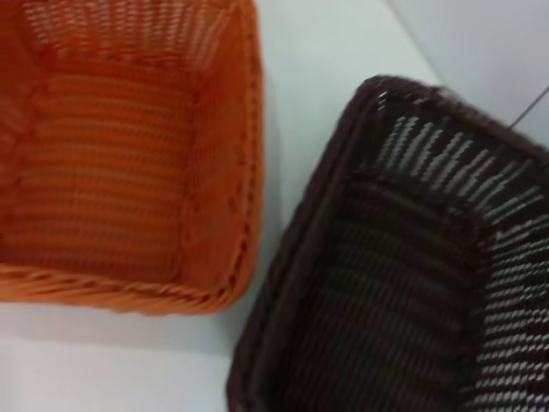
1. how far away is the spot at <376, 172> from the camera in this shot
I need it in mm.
The spot at <376, 172> sits about 455 mm away.
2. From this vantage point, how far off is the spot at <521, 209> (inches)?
The camera is 16.7 in from the spot at <521, 209>.
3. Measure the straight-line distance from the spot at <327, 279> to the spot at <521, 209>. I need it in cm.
Approximately 16.9 cm.
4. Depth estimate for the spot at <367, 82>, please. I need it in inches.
It's roughly 15.7 in from the lens.
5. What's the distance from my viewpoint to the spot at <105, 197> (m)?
About 0.384 m from the camera.
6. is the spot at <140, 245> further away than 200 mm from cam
yes
